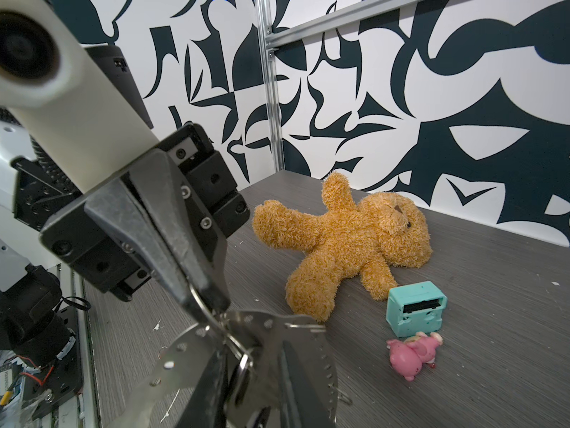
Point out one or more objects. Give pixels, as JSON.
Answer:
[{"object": "keyring", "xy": [198, 304]}]

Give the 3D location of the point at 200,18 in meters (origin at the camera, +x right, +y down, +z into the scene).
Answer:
(-0.243, -0.522, 0.660)

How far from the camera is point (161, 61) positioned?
617 mm

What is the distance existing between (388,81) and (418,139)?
15.0 centimetres

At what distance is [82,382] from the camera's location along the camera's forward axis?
310 millimetres

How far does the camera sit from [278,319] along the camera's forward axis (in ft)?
0.334

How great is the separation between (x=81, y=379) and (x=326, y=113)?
80.4 cm

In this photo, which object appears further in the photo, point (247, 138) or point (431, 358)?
point (247, 138)

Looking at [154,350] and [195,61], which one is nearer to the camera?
[154,350]

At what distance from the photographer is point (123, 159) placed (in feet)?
0.389

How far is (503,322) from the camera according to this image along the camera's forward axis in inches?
14.37

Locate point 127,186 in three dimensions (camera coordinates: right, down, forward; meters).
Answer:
(-0.079, -0.013, 0.110)

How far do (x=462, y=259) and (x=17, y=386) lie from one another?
73.6cm

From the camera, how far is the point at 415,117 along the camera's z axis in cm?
60.3

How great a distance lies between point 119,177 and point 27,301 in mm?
342

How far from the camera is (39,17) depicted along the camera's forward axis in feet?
0.248

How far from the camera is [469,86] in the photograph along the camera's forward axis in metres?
0.521

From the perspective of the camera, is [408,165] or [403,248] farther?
[408,165]
